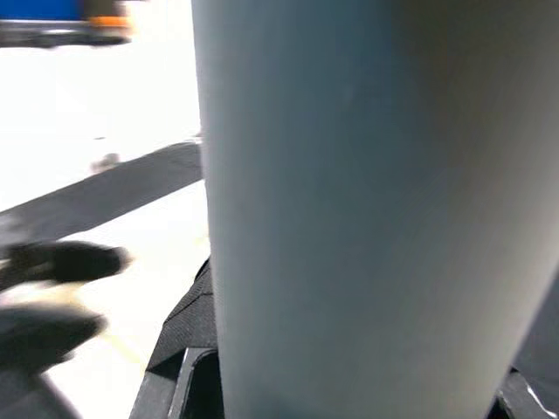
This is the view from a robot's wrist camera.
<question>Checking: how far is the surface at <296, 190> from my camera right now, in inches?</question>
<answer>Its depth is about 1.7 inches.</answer>
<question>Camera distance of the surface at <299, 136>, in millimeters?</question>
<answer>I'd estimate 39 millimeters.</answer>
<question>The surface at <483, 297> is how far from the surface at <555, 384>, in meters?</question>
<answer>Straight line: 0.296 meters.</answer>
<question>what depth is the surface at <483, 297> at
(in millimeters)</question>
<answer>It's roughly 47 millimeters from the lens.</answer>
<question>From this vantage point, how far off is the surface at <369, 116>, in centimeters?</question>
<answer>Looks like 3.7 centimeters.</answer>
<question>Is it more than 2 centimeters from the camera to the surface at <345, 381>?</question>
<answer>Yes.</answer>
